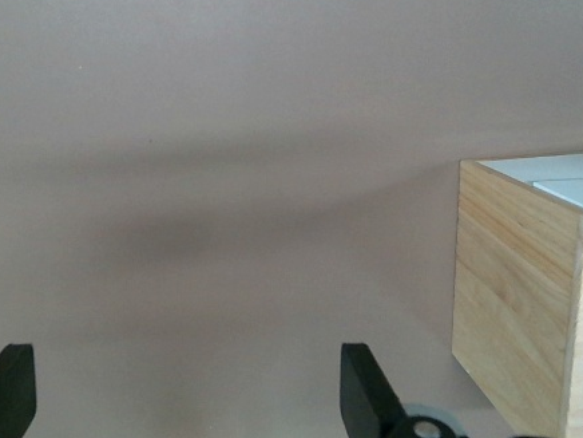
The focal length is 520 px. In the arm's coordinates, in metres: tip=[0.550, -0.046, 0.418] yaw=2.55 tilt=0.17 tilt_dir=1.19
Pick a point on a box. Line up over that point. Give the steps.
Box: pixel (548, 312)
Where the gripper would land: (198, 117)
Offset right in the image ≈ 0.310 m
Offset up in the image ≈ -0.153 m
Image right, in the arm's axes = (cos(yaw), sin(yaw)) = (cos(2.55), sin(2.55)) = (-0.830, 0.558)
Image up, in the arm's axes = (-sin(yaw), cos(yaw)) = (-0.558, -0.830)
Move = offset right × image right + offset up × image up = 0.310 × (-0.830, 0.558) + (-0.153) × (-0.558, -0.830) = (-0.172, 0.300) m
Goal = tip + move = (0.550, -0.046) + (-0.172, 0.300) = (0.378, 0.254) m
Distance to move = √((-0.172)² + 0.300²) = 0.346 m
Lined up already (within 0.02 m)? 0.346 ≥ 0.02, so no
